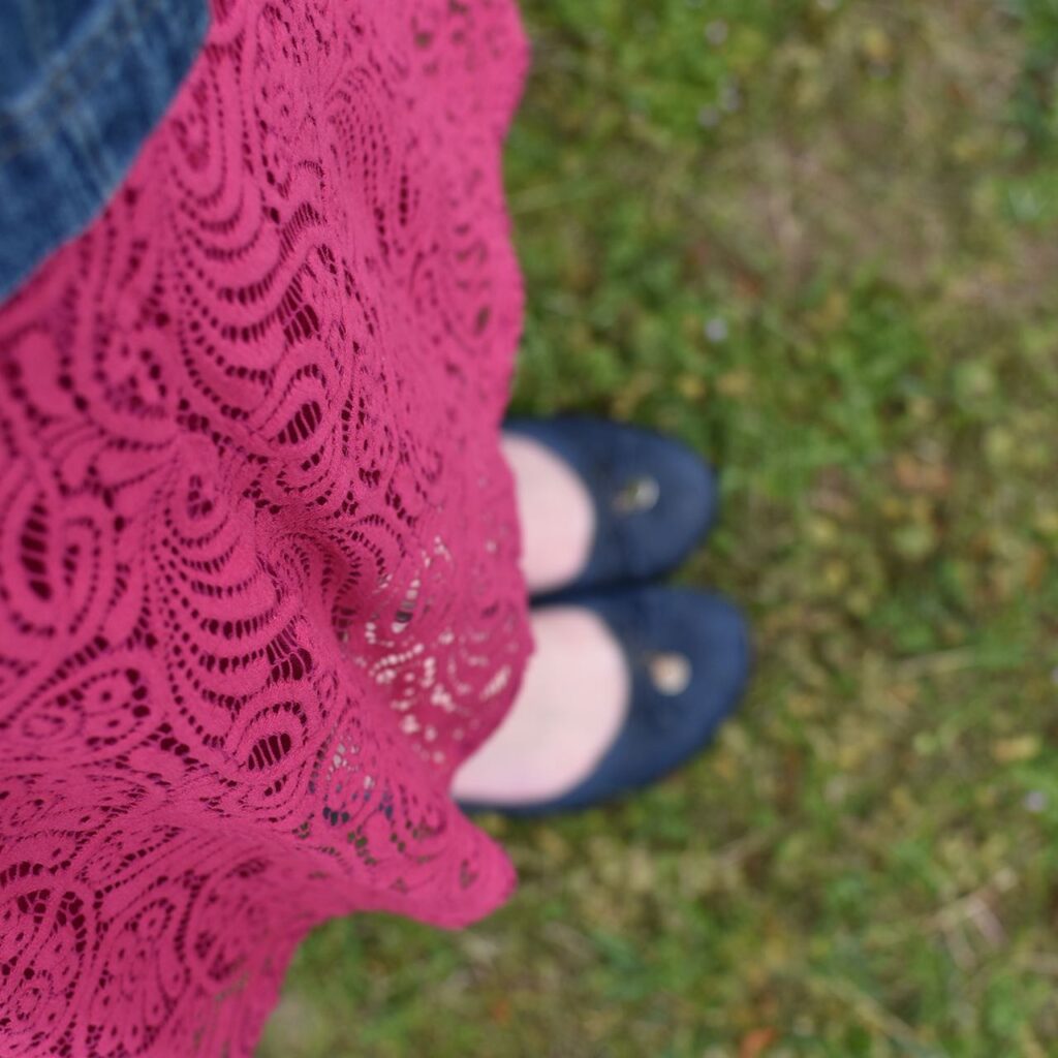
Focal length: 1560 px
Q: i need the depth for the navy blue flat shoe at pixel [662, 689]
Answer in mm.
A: 599 mm
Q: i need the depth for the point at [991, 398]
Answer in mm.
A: 613 mm
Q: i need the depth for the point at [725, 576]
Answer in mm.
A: 617 mm
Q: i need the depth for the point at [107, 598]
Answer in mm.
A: 316 mm
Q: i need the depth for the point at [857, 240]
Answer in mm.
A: 619 mm
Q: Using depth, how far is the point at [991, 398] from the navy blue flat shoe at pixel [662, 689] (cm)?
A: 17 cm
